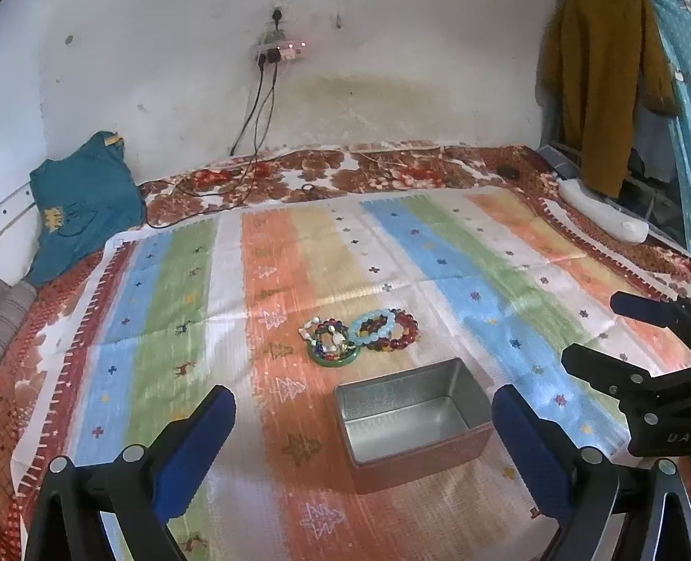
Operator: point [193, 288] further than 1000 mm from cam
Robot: No
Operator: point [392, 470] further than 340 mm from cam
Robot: No
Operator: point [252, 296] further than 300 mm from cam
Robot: Yes
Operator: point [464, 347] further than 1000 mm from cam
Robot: No
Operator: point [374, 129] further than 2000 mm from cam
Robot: No
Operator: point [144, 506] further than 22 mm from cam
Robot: Yes
